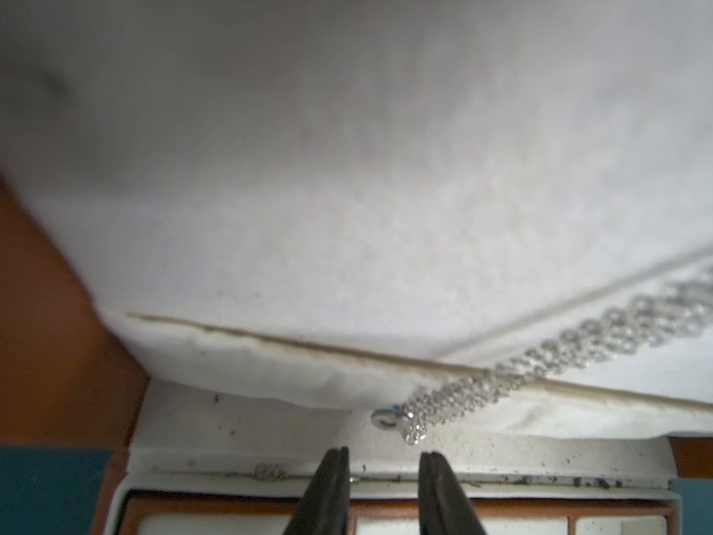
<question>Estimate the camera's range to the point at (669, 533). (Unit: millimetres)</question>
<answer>148 millimetres or so.</answer>
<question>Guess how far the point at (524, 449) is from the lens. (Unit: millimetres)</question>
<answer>It's about 137 millimetres away.</answer>
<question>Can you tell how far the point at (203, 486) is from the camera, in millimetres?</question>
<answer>112 millimetres or so.</answer>
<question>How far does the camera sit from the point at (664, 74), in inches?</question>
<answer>About 1.4 inches.</answer>
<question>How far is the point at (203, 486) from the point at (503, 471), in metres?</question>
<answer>Roughly 0.108 metres in a straight line.</answer>
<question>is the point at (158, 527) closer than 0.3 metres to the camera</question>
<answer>yes</answer>
